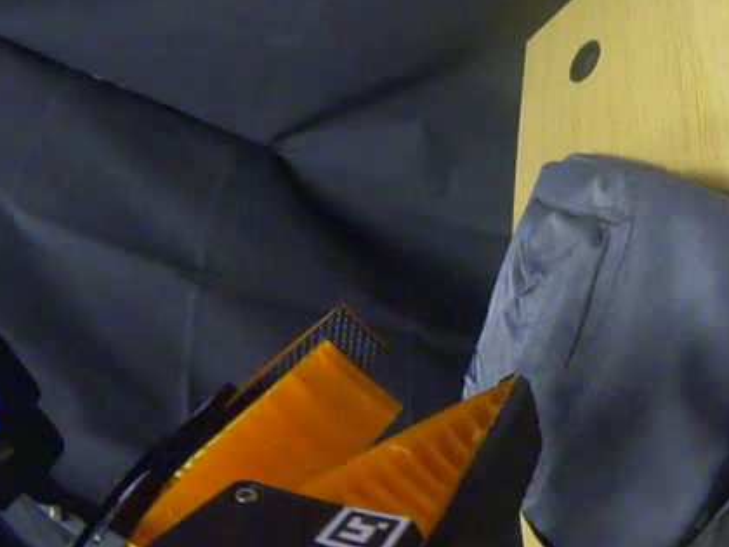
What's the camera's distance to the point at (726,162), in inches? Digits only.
12.5

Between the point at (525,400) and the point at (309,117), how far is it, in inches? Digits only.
34.4

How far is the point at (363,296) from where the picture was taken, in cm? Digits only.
95.2

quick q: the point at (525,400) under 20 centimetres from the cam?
Yes

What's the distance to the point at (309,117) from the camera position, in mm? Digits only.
941

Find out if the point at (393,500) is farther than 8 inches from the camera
No

